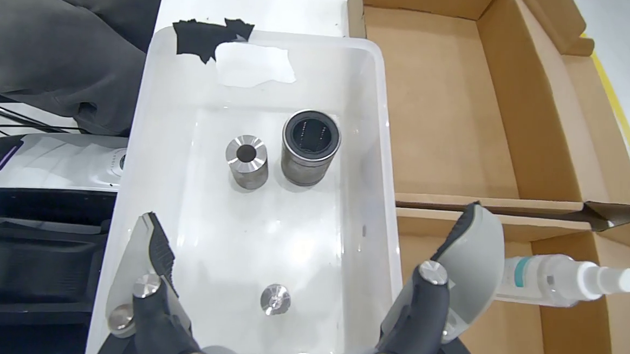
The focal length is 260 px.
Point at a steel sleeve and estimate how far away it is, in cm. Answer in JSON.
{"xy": [310, 136], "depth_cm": 25.0}
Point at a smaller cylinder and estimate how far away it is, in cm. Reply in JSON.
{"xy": [247, 159], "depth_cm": 24.9}
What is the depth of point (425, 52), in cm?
35.0
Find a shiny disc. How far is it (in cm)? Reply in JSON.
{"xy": [274, 297], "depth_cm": 20.9}
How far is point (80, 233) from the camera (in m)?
0.61
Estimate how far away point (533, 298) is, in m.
0.19
